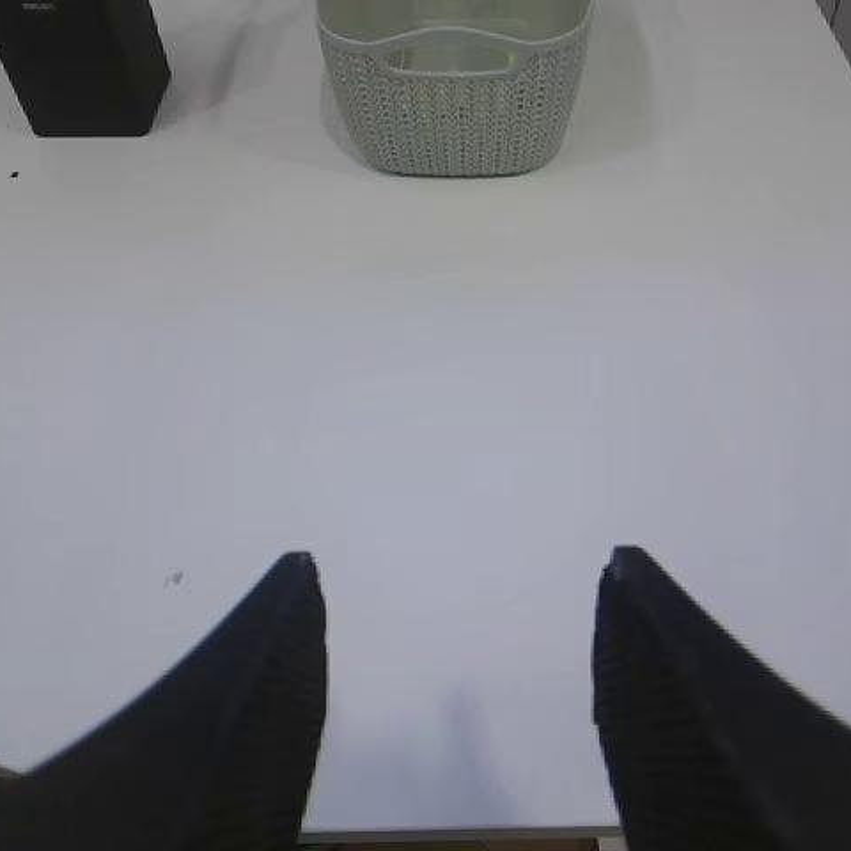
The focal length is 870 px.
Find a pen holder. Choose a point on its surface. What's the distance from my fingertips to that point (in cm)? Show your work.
Where the fingertips would meet: pixel (456, 575), depth ≈ 12.1 cm
Pen holder: pixel (71, 70), depth ≈ 52.2 cm
Ahead = object depth − fingertip depth = 52.2 − 12.1 = 40.1 cm
Right of the fingertips ≈ -23.2 cm
Down from the fingertips ≈ -21.7 cm
Distance = √(ahead² + right² + down²) = √(40.1² + (-23.2)² + (-21.7)²) = 51.2 cm
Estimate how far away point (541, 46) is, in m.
0.449
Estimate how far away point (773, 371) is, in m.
0.424
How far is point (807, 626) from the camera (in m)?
0.344
